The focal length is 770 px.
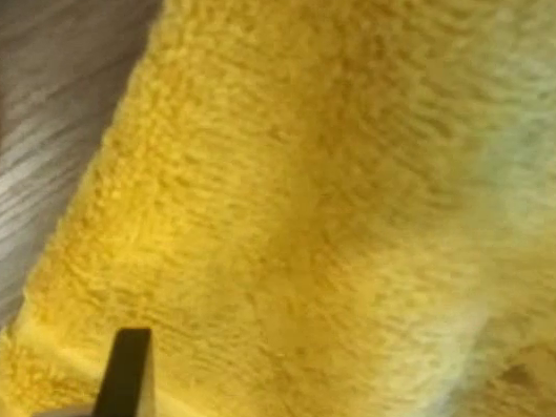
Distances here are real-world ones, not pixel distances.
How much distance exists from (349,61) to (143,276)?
62 mm

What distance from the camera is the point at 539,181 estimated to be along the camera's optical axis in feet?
0.481

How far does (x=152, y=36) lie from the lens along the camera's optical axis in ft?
0.492

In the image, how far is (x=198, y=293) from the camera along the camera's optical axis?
0.165 meters

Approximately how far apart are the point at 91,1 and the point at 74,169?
0.037 meters

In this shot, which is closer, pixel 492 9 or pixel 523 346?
pixel 492 9

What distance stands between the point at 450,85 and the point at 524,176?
0.024 meters

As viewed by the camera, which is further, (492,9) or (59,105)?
(59,105)

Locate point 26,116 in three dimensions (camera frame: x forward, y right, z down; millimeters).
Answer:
(165, -54, -20)

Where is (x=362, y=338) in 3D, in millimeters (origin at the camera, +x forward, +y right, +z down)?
(158, 17, 27)

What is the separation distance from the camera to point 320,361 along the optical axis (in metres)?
0.164

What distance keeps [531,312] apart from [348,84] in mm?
61

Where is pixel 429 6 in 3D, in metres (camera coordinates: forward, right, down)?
(0.133, 0.025, -0.033)

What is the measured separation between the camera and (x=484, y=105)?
0.139 meters

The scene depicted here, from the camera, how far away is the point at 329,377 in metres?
0.164

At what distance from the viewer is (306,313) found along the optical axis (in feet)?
0.532

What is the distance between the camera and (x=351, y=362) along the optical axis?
0.529ft

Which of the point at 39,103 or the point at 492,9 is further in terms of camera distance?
the point at 39,103

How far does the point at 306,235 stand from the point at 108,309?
0.047m

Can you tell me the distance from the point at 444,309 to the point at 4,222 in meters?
0.102

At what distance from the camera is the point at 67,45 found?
157 millimetres
